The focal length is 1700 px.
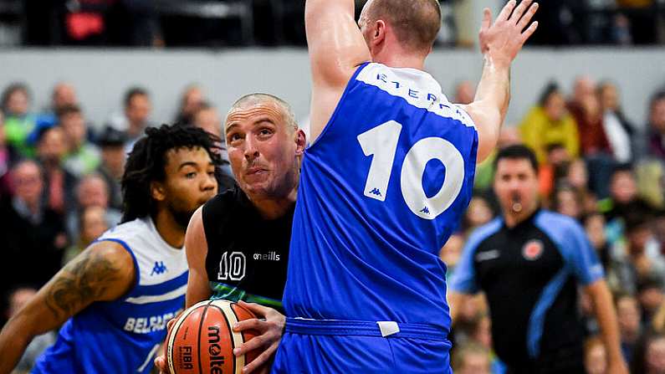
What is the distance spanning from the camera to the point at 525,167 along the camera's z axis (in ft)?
40.3

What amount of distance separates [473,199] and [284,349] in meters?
10.2

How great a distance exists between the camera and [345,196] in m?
6.20

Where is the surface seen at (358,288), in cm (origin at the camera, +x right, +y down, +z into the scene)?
(9, 37, 614)

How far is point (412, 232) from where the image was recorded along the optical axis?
20.7 ft

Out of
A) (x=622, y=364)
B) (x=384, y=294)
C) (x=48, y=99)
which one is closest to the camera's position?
(x=384, y=294)

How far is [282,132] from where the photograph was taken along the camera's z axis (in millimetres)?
6904

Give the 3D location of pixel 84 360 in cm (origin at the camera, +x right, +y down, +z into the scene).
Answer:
(-127, 89, 873)

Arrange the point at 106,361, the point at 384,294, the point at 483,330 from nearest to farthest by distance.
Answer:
the point at 384,294 < the point at 106,361 < the point at 483,330

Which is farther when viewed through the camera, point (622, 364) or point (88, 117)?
point (88, 117)

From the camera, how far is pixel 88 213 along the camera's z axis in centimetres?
1359

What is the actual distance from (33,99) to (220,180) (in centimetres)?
870

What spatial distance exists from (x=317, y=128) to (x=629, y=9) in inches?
678

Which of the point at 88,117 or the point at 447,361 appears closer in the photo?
the point at 447,361

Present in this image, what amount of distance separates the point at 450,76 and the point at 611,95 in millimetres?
2035

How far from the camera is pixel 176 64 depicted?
18871mm

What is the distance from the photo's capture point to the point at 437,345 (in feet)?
20.8

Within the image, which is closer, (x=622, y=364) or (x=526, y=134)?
(x=622, y=364)

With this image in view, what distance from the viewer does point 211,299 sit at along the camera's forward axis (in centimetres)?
684

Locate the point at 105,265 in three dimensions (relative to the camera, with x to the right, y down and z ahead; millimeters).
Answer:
(-1128, 391, 8445)

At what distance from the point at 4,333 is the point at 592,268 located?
4.95m

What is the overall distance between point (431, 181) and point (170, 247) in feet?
9.31

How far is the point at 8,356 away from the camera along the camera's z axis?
829 cm
